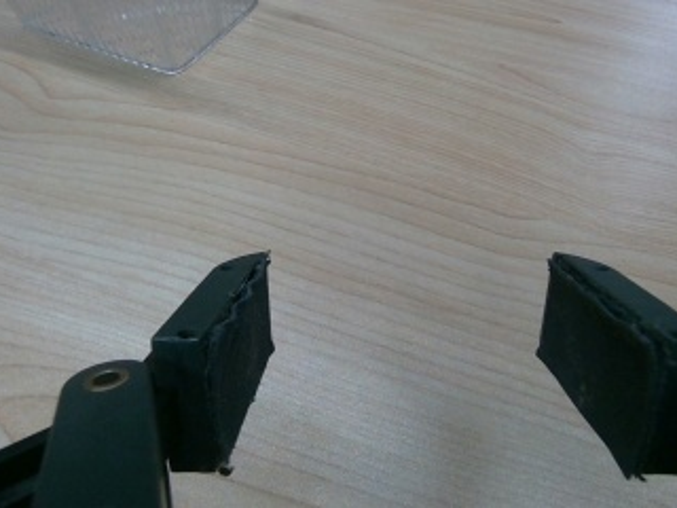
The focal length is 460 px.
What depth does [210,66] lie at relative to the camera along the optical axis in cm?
22.7

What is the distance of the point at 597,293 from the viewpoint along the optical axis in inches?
3.23

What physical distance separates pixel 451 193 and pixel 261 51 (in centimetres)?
12.7

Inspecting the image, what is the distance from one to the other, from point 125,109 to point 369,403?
16.8 cm

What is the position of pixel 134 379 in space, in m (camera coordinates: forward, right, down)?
(0.068, -0.029, 0.018)

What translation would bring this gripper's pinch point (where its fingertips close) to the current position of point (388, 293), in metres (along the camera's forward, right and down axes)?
(0.044, 0.001, 0.005)

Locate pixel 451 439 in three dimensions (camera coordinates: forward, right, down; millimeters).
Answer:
(129, 32, 53)

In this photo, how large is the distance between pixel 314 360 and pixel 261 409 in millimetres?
21

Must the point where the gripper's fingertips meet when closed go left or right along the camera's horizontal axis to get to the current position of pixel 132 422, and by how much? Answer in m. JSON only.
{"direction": "left", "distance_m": 0.042}

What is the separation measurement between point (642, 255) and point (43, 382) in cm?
20.5

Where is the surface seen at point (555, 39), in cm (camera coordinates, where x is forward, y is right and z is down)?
(24.2, 11.8, -11.7)

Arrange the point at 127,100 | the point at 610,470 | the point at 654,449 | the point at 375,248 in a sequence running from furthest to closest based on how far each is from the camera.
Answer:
1. the point at 127,100
2. the point at 375,248
3. the point at 610,470
4. the point at 654,449

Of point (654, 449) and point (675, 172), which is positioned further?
point (675, 172)

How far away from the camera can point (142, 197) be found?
180 millimetres

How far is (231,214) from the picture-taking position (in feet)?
0.58

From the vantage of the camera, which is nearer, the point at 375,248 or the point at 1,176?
the point at 375,248

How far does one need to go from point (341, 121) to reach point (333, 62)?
1.75 inches

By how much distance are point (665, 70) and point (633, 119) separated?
1.99 inches

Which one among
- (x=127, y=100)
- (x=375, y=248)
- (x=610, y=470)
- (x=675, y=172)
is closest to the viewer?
(x=610, y=470)

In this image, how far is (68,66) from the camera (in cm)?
22.7

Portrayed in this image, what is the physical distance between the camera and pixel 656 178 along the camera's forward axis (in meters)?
0.18

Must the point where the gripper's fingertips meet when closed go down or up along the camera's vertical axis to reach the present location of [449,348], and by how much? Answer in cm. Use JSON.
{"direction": "down", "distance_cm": 2.1}

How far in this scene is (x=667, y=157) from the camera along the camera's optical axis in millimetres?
191

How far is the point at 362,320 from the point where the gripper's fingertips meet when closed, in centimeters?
4.1

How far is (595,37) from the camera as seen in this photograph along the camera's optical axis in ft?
0.80

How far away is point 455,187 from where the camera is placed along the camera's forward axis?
0.18 meters

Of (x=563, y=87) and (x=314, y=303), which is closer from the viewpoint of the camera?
(x=314, y=303)
